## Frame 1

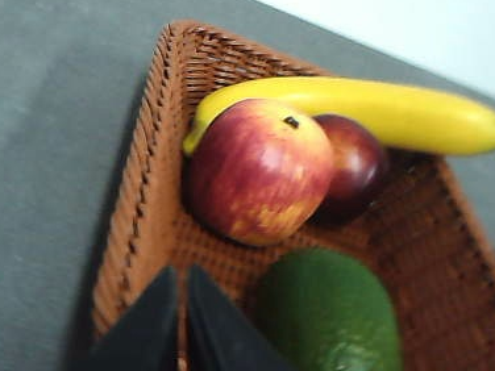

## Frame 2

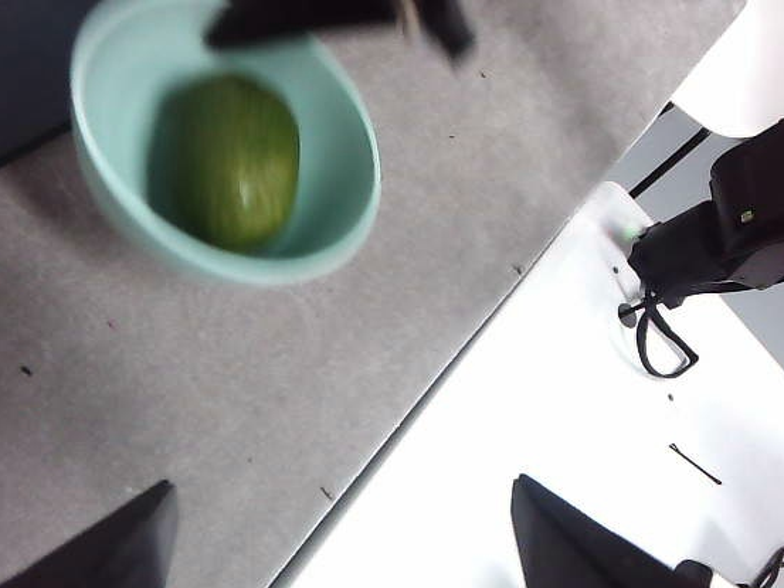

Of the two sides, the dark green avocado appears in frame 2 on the left.
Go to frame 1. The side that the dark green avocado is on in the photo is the right.
